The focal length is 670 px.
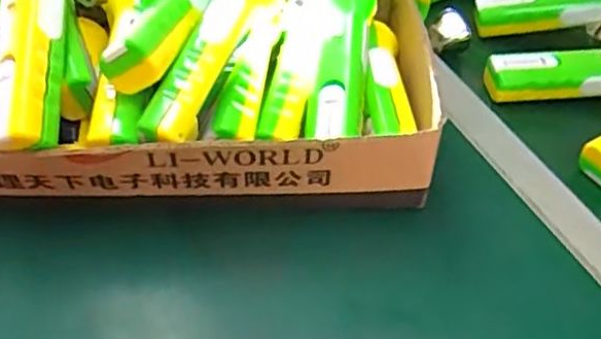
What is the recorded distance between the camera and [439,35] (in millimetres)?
634

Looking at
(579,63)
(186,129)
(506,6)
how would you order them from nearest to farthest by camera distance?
(186,129)
(579,63)
(506,6)

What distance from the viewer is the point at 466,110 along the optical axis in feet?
1.769

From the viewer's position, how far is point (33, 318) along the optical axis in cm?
43.1

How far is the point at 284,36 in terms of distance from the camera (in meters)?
0.565

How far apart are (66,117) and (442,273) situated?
0.294 metres

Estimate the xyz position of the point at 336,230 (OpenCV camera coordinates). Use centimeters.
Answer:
(2.6, 4.4, 47.9)

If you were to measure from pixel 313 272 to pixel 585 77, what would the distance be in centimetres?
32.2

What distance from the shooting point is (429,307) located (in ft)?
1.457

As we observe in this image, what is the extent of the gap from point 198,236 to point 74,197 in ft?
0.298

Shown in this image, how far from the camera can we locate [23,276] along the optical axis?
1.500 ft

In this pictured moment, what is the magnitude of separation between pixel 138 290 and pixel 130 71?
0.145m

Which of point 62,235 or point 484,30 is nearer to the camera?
point 62,235

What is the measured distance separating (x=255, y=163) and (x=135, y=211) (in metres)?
0.101

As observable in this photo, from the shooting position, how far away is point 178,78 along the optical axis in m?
0.443

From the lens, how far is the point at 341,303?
1.443 ft

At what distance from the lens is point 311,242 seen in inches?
18.48

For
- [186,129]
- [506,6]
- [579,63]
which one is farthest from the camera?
[506,6]

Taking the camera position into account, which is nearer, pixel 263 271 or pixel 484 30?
pixel 263 271

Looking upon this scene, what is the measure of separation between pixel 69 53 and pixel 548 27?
1.555 feet

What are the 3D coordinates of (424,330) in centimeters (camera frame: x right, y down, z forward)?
(8.1, 10.5, 43.4)

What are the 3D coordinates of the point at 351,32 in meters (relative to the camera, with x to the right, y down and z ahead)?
(0.040, -0.107, 0.521)

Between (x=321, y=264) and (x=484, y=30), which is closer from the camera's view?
(x=321, y=264)
